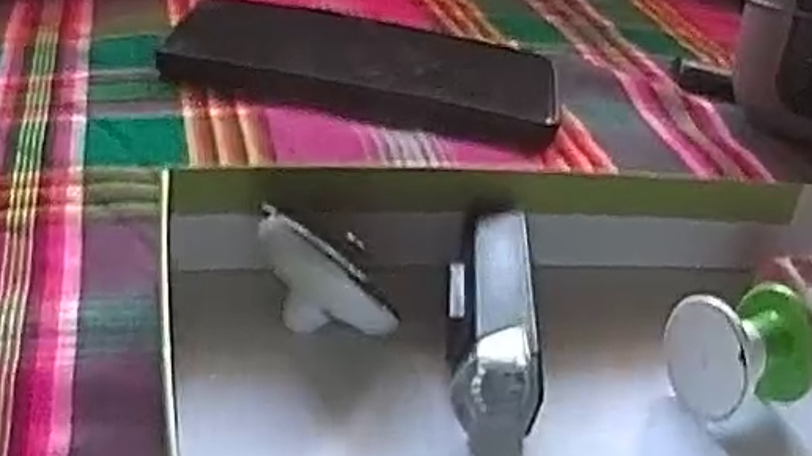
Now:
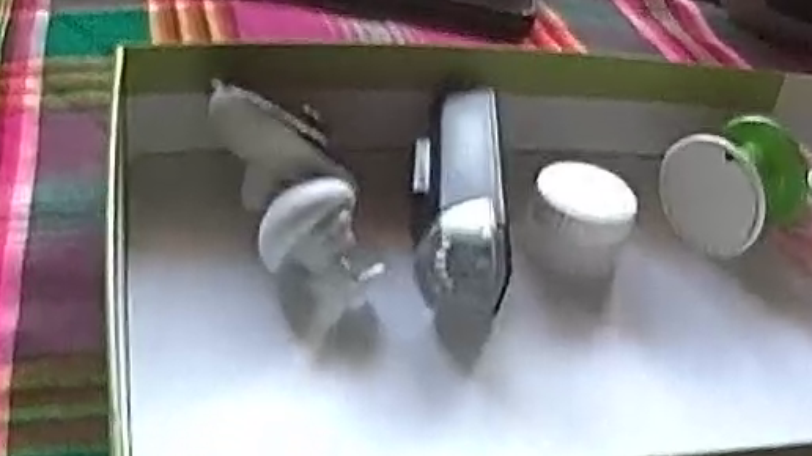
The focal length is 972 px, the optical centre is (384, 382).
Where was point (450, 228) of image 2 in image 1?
[486, 357]
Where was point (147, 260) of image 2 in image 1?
[193, 380]
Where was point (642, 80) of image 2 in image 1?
[665, 198]
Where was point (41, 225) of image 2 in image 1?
[90, 341]
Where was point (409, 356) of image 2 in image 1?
out of view
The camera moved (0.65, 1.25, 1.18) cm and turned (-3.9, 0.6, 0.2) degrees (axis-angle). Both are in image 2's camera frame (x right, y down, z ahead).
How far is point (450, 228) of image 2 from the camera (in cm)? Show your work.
Same point in image 1: (486, 357)
Lens distortion: small
With the camera's turn undone = (486, 357) rotated by (3.9, -0.6, -0.2) degrees = (476, 290)
Disparity in y = 290 - 228 = 62 px
Pixels from centre = 290 - 382 = -92 px
Depth = (focal length × move down - pixels from centre × move ahead) / disparity = (972 × 1.25 - (-92) × 1.18) / 62 = (1215 - (-108.56)) / 62 = 1323.56 / 62 = 21.3 cm
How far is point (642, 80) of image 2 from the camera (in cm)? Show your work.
Same point in image 1: (665, 198)
Lens distortion: too large to triangulate
Estimated depth ≈ 27.0 cm
